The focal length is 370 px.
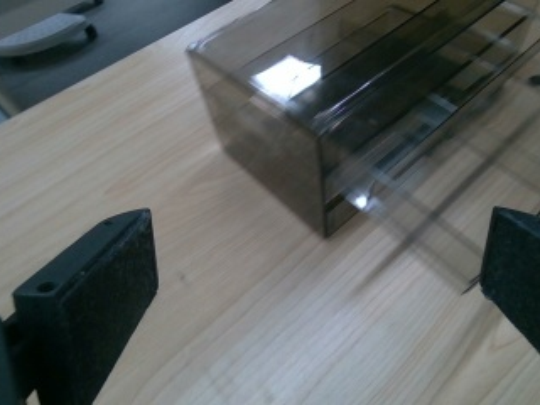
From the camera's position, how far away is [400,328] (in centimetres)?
22.3

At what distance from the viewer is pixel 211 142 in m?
0.341

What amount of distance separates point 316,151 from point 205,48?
123 millimetres

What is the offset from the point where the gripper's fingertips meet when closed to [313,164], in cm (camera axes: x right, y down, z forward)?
(1.2, -2.9, 9.2)

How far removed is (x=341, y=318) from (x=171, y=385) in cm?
11.3

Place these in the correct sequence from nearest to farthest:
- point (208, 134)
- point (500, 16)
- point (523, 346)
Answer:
point (523, 346)
point (500, 16)
point (208, 134)

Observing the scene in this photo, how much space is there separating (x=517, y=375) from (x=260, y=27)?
0.284 m

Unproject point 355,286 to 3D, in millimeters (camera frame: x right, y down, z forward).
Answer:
(57, 56, 243)

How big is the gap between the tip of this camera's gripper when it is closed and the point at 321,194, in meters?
0.114

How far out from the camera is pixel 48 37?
4.962 ft

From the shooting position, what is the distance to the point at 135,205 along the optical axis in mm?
310

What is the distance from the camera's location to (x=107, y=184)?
1.079 feet

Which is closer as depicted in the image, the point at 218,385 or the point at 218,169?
the point at 218,385

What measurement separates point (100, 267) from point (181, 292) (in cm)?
19.6

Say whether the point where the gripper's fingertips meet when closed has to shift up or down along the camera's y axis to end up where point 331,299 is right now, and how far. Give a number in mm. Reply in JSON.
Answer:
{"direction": "down", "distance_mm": 56}

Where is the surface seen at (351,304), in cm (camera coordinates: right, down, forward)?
(5.3, 6.6, 23.6)

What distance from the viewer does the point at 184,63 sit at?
424 millimetres

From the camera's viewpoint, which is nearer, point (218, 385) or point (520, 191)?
point (218, 385)

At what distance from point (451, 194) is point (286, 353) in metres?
0.169

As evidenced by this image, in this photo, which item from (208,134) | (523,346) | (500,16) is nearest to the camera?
(523,346)

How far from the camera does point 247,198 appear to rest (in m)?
0.298

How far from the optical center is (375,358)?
0.216 meters

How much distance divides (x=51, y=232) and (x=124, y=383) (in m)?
0.149

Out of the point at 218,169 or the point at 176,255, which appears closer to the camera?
the point at 176,255

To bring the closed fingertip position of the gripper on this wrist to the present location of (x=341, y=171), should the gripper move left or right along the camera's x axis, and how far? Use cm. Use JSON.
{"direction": "right", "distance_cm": 3.2}

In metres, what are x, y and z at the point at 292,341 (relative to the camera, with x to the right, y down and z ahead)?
(0.014, 0.087, 0.228)

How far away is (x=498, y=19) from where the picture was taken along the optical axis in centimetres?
25.9
